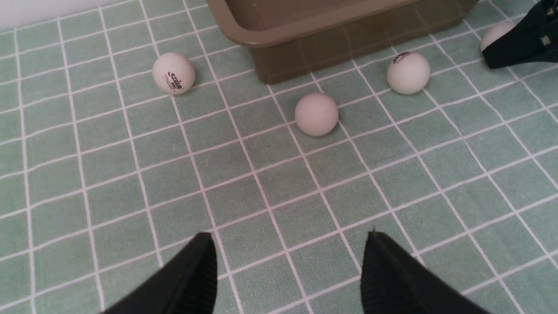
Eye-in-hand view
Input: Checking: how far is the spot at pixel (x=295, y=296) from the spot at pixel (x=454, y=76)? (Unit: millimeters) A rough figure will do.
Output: 275 mm
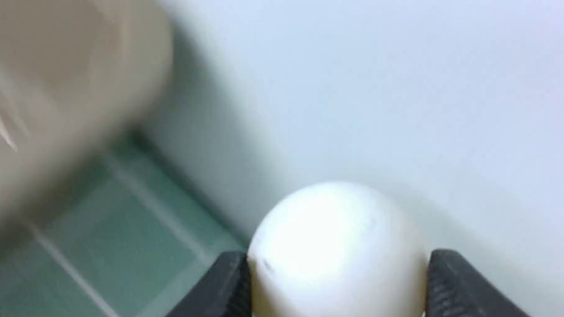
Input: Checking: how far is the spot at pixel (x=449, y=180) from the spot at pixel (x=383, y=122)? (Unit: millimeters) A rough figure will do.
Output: 25 mm
